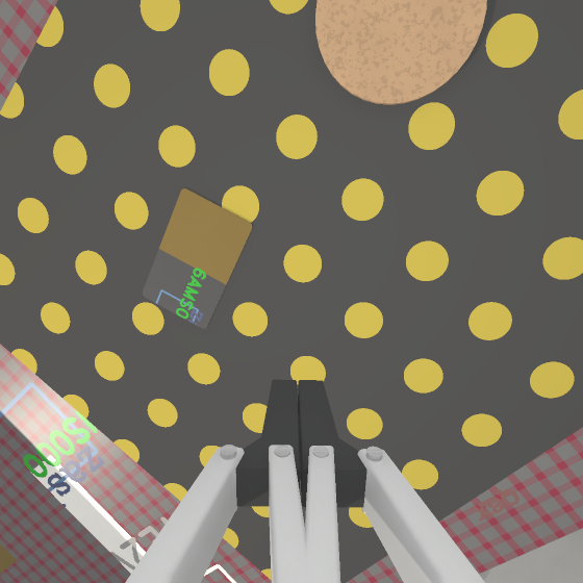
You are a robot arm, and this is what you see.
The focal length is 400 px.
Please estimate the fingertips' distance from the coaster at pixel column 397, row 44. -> Approx. 8 inches
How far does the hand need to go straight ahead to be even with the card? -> Approx. 5 inches
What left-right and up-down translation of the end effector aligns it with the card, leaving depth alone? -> 3 inches to the left, then 1 inch up
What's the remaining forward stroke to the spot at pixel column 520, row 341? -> Approx. 4 inches
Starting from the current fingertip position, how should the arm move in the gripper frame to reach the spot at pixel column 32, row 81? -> 7 inches to the left, then 6 inches up, then 6 inches forward
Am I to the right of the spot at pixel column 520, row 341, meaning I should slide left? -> No
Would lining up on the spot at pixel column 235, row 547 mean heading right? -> No
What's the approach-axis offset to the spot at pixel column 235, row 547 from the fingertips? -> Approx. 5 inches
